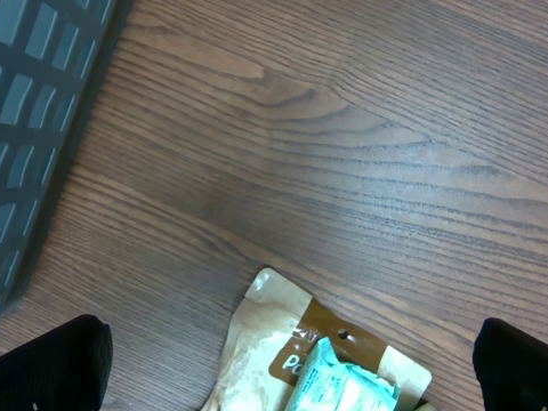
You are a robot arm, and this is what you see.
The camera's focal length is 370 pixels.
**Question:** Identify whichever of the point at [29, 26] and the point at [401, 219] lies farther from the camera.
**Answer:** the point at [401, 219]

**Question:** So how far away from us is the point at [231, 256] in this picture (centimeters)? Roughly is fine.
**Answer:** about 28cm

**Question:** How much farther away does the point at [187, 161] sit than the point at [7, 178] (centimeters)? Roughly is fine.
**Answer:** about 7cm

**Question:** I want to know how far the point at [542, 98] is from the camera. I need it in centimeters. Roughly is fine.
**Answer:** about 26cm

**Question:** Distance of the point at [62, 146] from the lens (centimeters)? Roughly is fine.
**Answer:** about 25cm

